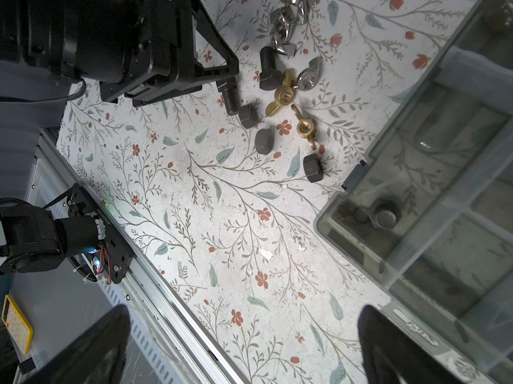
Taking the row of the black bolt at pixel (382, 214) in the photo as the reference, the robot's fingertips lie below it.
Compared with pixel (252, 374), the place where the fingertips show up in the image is higher.
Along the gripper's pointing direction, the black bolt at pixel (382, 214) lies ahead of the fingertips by 0.09 m.
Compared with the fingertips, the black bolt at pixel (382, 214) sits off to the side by 0.11 m to the right.
